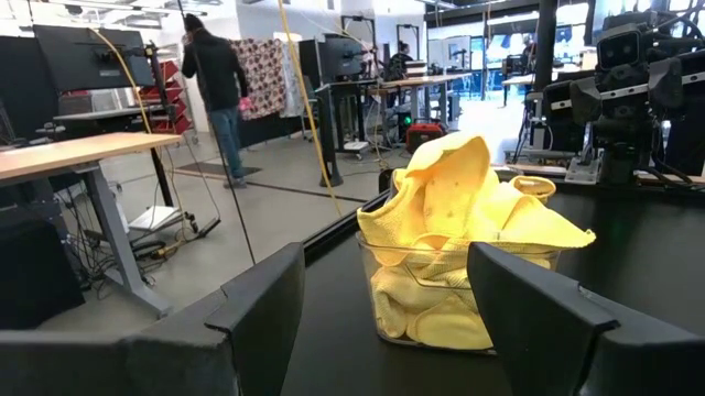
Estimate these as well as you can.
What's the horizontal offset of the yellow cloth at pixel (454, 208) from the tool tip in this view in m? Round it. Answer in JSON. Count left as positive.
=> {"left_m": -0.07}
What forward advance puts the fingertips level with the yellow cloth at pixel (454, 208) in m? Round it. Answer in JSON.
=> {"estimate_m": 0.17}
